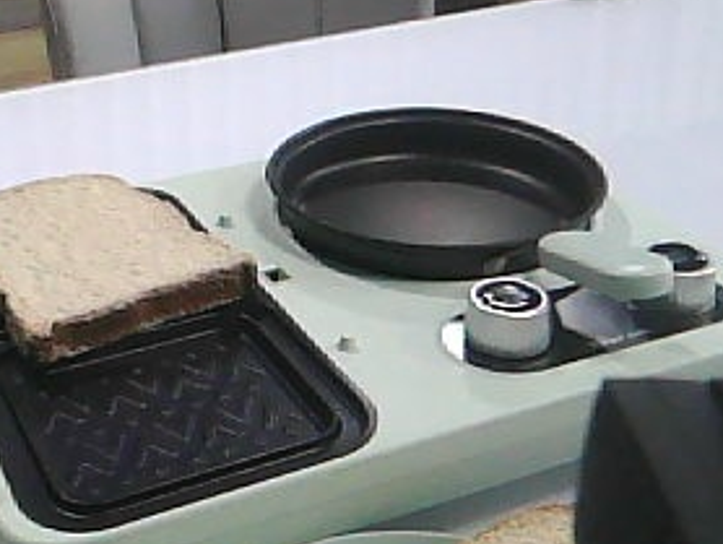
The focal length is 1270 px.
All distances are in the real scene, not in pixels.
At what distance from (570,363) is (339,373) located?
92 mm

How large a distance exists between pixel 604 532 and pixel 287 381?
0.408 metres

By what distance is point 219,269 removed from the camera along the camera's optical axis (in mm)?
545

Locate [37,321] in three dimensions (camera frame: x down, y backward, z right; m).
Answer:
(0.020, -0.505, -0.129)

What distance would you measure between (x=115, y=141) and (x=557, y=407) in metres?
0.446

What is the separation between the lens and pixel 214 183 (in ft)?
2.177

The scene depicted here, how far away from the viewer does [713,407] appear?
0.105 meters

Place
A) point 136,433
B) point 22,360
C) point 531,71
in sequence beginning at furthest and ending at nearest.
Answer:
point 531,71 → point 22,360 → point 136,433

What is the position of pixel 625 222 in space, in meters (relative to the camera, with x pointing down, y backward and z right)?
(-0.025, -0.635, 0.126)

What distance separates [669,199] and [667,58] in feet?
0.869

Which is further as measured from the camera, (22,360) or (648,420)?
(22,360)

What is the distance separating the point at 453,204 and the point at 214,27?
3.015 feet

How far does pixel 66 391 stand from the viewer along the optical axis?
0.499 metres

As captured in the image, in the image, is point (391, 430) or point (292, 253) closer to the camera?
point (391, 430)

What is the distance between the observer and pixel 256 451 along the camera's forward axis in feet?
1.552

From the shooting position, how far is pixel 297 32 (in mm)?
1521

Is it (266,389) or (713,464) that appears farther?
(266,389)

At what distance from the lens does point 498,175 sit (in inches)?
27.02

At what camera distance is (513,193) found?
67.0 centimetres

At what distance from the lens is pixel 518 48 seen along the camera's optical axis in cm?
104.3

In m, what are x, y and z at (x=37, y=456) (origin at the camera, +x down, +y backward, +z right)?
(0.066, -0.458, -0.116)

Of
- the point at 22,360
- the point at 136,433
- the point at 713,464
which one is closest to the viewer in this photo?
the point at 713,464
